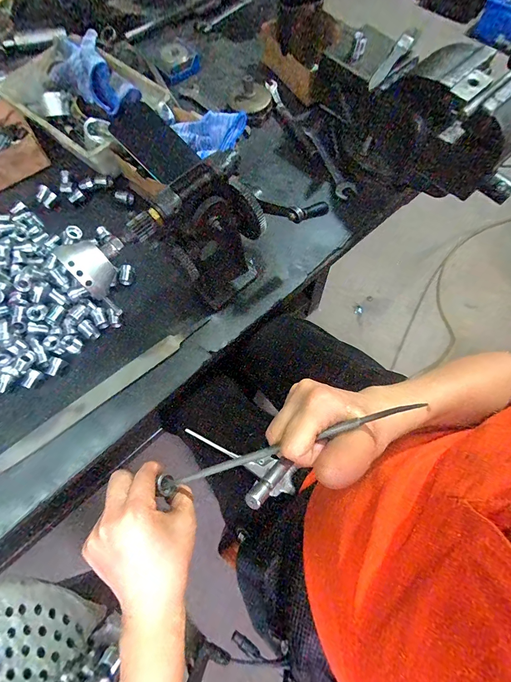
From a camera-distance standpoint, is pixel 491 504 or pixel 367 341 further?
pixel 367 341

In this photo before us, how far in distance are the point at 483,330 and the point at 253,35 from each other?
1068mm

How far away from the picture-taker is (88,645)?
359 millimetres

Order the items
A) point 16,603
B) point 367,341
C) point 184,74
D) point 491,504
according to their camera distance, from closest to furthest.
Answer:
point 491,504 → point 16,603 → point 184,74 → point 367,341

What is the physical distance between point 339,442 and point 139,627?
199 mm

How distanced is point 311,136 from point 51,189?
44.0 cm

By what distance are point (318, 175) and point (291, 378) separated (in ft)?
1.10

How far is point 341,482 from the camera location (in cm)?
22.3

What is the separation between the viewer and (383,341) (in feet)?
3.44

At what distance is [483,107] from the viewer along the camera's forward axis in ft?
1.23

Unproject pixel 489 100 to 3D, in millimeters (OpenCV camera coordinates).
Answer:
(268, -276, 375)

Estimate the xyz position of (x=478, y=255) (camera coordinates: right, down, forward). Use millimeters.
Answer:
(816, -312, 1201)

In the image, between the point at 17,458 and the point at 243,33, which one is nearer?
the point at 17,458

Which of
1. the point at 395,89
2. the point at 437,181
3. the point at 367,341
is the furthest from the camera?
the point at 367,341

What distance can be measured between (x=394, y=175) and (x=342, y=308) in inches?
23.33

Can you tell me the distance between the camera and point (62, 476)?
384 mm

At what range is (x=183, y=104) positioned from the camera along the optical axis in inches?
24.32

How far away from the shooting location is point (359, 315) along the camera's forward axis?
1101 millimetres

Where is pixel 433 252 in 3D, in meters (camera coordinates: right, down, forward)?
(0.613, -0.305, 1.127)

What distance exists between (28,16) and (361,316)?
1.20 metres

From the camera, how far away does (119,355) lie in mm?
443

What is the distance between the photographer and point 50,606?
0.38 m

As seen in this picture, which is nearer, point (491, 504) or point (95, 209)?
point (491, 504)
